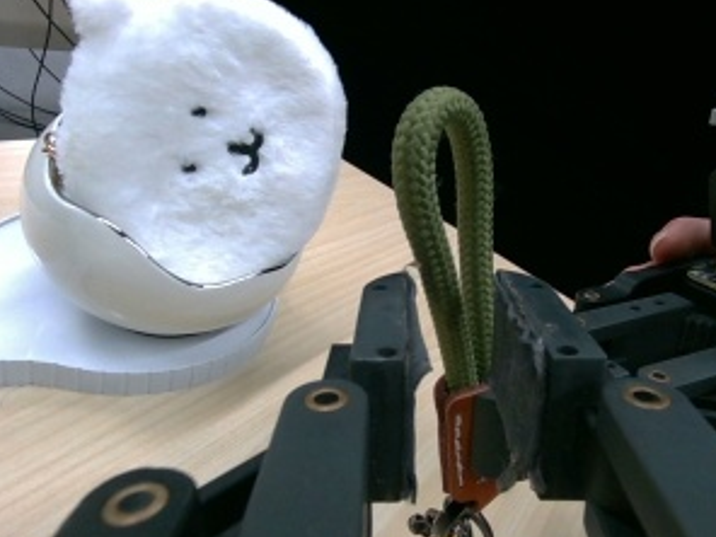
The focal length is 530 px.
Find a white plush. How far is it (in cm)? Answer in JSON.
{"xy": [201, 126], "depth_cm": 24.4}
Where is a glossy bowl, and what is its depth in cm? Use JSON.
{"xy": [100, 267], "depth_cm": 22.0}
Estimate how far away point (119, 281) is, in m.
0.223
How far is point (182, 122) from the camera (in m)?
0.238
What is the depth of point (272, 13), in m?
0.246
